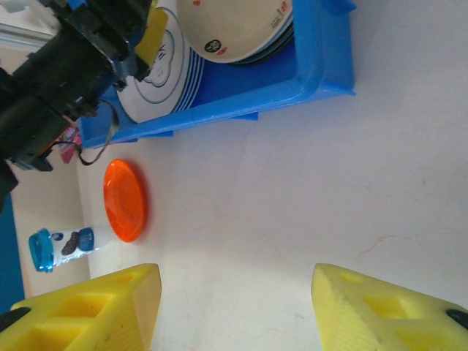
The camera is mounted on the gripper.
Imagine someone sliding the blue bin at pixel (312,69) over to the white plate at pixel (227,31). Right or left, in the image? left
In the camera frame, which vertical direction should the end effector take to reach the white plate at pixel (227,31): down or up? up
